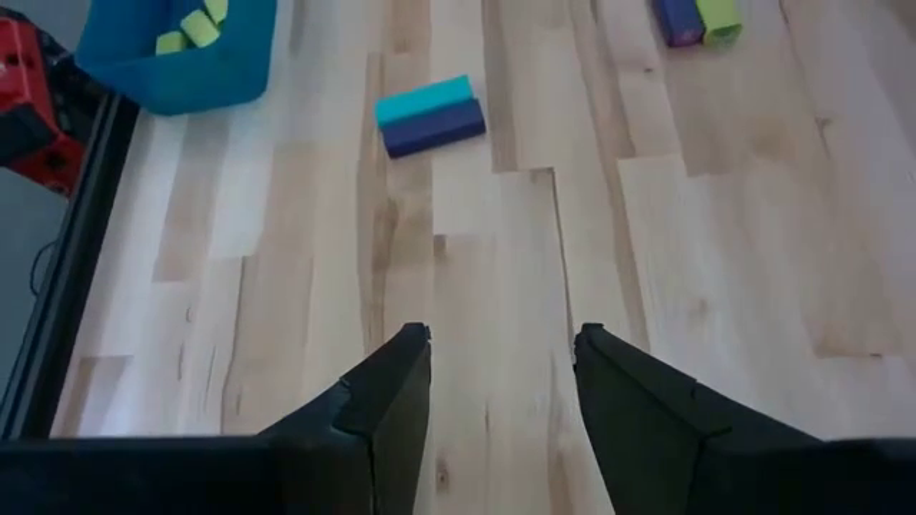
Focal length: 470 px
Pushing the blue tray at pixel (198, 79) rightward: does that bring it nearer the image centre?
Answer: yes
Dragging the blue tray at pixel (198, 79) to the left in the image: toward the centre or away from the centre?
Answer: away from the centre
